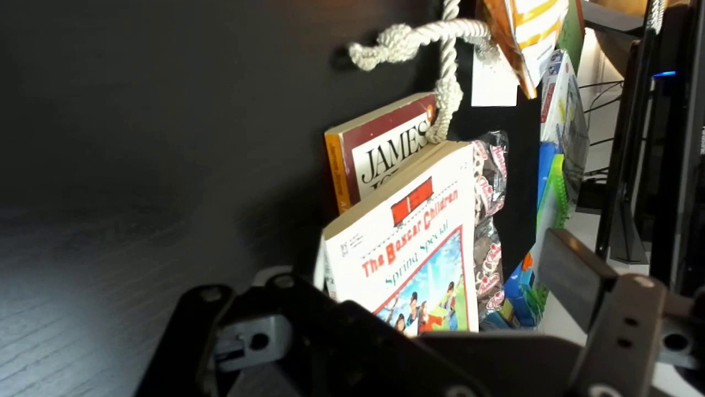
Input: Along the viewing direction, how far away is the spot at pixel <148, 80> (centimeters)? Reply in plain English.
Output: In this image, the depth of the spot at pixel <148, 80> is roughly 15.2 cm.
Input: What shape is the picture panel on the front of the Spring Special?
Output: Four-sided, like a rectangle
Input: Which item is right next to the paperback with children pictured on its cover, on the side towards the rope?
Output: A book with JAMES on its cover
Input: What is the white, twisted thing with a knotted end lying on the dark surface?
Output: It is a piece of white rope tied in knots.
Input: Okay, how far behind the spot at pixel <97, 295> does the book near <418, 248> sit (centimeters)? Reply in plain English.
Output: The distance from the camera to the book near <418, 248> minus the distance to the spot at pixel <97, 295> comes out to 10.2 cm.
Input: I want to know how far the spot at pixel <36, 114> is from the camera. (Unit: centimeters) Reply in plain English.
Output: The distance from the camera to the spot at pixel <36, 114> is 12.7 cm.
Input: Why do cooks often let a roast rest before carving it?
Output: Resting helps the meat hold on to its juices when it is cut.
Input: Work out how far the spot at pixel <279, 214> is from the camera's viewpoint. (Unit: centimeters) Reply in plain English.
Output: In camera coordinates, the spot at pixel <279, 214> has a depth of 21.1 cm.
